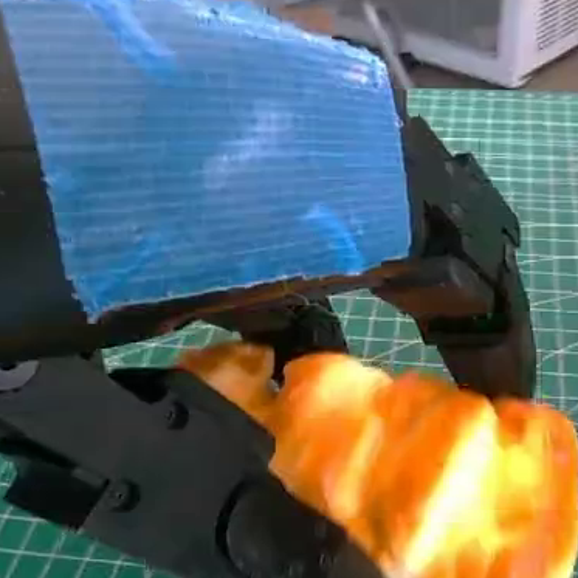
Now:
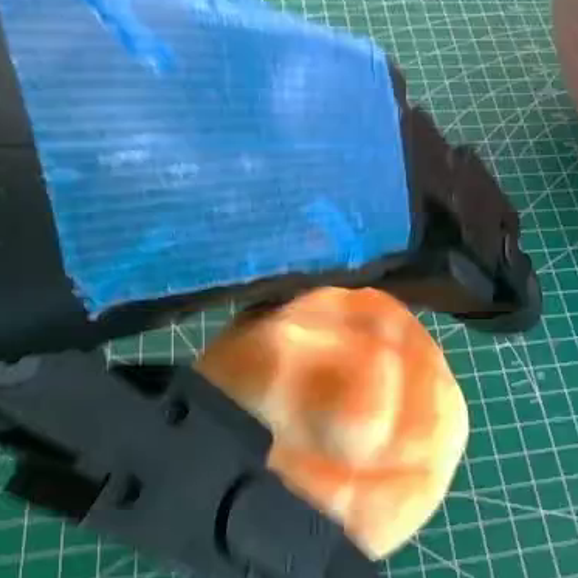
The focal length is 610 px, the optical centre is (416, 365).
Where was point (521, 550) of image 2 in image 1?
out of view
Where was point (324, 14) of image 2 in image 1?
hidden
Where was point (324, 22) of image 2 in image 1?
hidden
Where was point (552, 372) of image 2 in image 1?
out of view
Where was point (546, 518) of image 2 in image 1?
out of view
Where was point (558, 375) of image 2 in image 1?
out of view
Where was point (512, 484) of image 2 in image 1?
out of view
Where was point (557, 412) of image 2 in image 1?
out of view
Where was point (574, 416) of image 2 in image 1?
out of view
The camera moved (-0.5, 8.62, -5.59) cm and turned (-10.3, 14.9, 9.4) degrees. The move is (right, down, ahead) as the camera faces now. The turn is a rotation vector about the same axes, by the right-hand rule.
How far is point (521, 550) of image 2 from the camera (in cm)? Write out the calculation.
Same point in image 1: out of view, so can't triangulate
Depth ~ 17.2 cm
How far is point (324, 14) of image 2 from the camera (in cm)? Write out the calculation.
Same point in image 1: hidden, so can't triangulate
Depth ~ 27.2 cm
